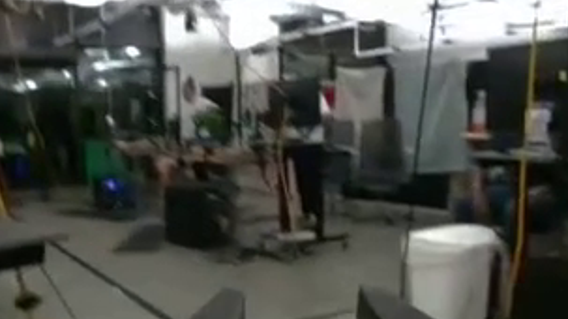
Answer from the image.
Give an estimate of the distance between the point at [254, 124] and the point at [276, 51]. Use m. Close to 1.20 meters.
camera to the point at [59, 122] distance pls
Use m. It's about 5.73 meters away.
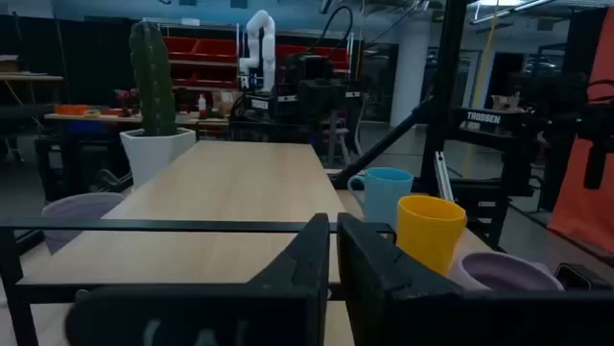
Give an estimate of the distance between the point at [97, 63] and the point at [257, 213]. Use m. Close to 4.26 meters.
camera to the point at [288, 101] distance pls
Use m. It's about 0.63 meters away.
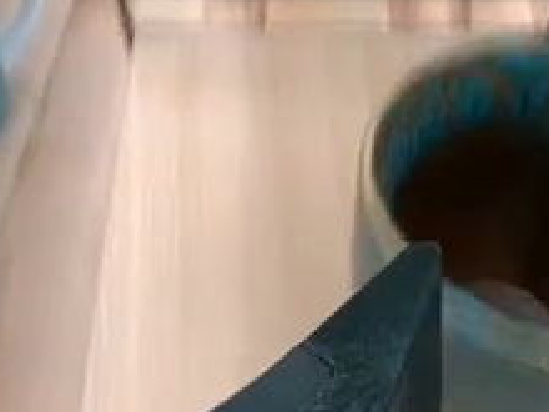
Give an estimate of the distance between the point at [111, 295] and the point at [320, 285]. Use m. Close to 0.07 meters.
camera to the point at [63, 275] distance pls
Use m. It's about 0.48 meters away.
